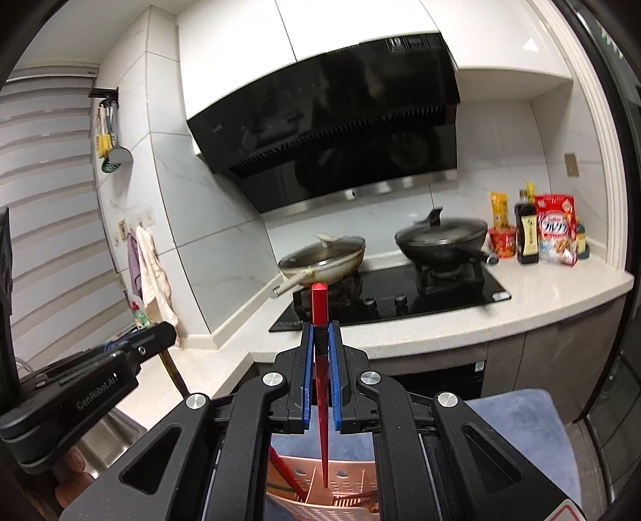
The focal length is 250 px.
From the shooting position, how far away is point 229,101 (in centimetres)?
63.3

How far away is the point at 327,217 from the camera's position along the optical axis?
1.113 m

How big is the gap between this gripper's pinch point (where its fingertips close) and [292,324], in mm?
678

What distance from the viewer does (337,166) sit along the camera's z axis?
90.1 cm

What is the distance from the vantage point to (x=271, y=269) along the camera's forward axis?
120.0cm

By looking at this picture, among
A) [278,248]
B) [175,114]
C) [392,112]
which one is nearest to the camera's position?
[392,112]

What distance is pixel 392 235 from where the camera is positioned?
1065 millimetres

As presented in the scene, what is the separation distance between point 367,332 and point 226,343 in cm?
47.3

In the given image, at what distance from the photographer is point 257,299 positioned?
40.22 inches

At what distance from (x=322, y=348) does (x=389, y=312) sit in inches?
24.34

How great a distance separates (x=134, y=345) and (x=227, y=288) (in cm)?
79.9

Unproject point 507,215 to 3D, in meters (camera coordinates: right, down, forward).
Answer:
(0.825, -0.240, 0.863)

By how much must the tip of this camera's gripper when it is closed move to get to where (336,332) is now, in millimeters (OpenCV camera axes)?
(6, -8, -17)

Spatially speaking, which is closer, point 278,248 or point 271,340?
point 271,340

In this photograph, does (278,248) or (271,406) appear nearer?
(271,406)

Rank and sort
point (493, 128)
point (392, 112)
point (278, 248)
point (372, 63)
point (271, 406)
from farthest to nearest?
point (278, 248) > point (493, 128) > point (392, 112) > point (372, 63) > point (271, 406)

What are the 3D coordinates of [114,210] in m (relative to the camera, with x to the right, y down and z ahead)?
(-0.825, -0.235, 0.707)

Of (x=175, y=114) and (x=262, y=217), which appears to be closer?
(x=175, y=114)

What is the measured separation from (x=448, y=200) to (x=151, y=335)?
3.608ft

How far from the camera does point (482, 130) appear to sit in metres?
0.789

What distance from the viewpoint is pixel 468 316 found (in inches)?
21.99

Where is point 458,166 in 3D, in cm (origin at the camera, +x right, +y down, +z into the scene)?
(58.0, -44.1, 88.1)

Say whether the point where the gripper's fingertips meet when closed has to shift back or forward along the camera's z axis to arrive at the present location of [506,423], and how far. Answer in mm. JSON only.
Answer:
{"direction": "forward", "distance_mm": 161}

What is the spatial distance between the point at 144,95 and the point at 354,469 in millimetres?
1094

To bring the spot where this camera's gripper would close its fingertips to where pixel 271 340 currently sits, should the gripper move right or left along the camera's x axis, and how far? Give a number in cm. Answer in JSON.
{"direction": "left", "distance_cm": 15.7}

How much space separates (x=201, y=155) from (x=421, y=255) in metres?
0.859

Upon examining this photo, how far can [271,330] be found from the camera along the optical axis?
2.573 ft
